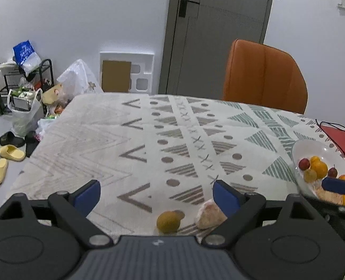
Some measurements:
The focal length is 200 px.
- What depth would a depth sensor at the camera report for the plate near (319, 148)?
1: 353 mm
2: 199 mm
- 1
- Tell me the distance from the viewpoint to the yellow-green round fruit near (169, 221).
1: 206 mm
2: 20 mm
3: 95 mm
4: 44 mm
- 1
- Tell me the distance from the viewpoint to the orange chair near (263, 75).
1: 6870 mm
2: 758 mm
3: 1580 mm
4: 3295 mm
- 2
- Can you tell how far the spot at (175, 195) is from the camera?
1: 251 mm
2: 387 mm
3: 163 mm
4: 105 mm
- 1
